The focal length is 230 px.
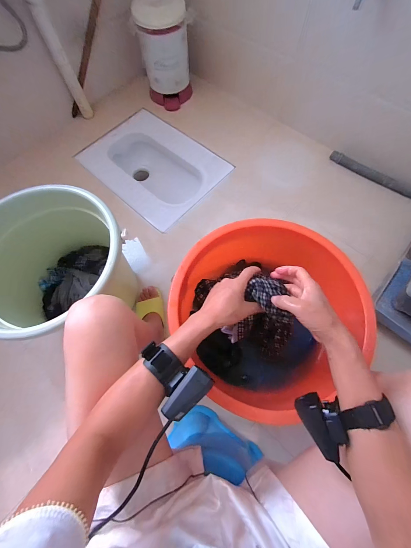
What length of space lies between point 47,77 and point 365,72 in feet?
4.150

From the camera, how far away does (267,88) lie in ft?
3.514

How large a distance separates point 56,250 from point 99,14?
0.997 metres

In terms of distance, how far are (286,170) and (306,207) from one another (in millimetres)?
195

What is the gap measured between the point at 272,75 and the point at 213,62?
0.275 metres

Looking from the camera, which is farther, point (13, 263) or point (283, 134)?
point (283, 134)

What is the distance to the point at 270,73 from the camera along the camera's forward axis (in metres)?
1.028

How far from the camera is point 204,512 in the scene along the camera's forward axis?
1.076ft

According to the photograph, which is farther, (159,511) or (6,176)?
(6,176)

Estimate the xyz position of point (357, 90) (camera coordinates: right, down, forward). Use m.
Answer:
(0.605, -0.731, 0.934)

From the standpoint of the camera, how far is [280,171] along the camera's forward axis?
105.2cm

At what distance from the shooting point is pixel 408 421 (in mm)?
288

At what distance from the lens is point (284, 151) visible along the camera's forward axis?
1.071 m

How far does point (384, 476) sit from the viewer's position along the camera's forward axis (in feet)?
0.814

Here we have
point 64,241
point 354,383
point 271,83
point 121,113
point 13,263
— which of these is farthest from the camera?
point 121,113

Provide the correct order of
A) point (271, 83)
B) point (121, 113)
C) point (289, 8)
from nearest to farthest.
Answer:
point (289, 8), point (271, 83), point (121, 113)

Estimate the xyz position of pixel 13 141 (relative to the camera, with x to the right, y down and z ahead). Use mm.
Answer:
(-870, -603, 1062)

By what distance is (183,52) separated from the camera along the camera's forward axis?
1005 mm

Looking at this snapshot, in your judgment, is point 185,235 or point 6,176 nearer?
point 185,235

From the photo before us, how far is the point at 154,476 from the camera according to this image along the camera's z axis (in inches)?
13.20

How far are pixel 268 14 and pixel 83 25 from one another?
28.85 inches

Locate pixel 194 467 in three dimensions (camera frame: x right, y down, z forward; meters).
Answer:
(-0.019, 0.347, 0.419)

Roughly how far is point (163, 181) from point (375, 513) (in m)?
1.234
